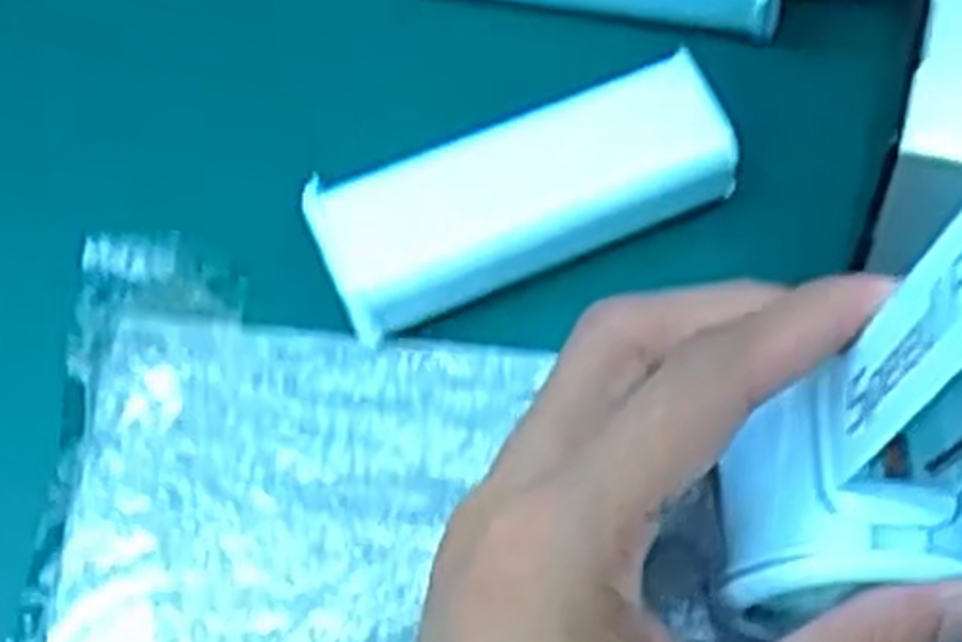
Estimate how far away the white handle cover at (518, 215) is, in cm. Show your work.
Endpoints: (325, 268), (722, 106)
Physical size: about 10.6 cm
Size in pixels = sqrt((722 - 325)^2 + (268 - 106)^2) = 429 px
Focal length: about 1350 px
Depth = focal length * physical size / size in pixels = 1350 * 10.6 / 429 = 33.4 cm
